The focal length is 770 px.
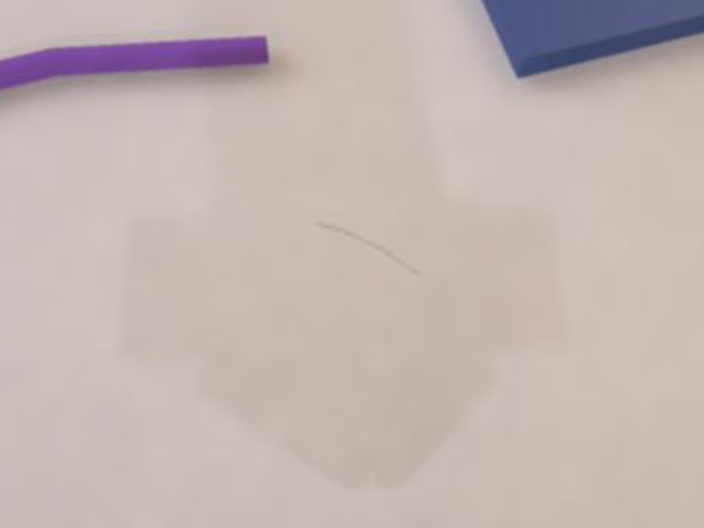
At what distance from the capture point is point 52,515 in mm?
149

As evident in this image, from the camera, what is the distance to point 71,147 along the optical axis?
0.181m

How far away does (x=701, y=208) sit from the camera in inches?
6.78

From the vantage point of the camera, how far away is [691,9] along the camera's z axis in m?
0.185

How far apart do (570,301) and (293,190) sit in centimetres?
6.7

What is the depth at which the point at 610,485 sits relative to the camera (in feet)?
0.488

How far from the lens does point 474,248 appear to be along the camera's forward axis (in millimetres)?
169

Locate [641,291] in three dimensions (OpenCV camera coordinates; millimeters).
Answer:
(63, 6, 165)

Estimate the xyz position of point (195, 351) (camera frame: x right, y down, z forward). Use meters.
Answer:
(-0.032, 0.018, 0.161)

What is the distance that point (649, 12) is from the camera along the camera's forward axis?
18.5cm

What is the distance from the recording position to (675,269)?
167 millimetres

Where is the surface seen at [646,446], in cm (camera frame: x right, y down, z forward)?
(5.9, 3.7, 15.2)

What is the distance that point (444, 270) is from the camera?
16.7 cm
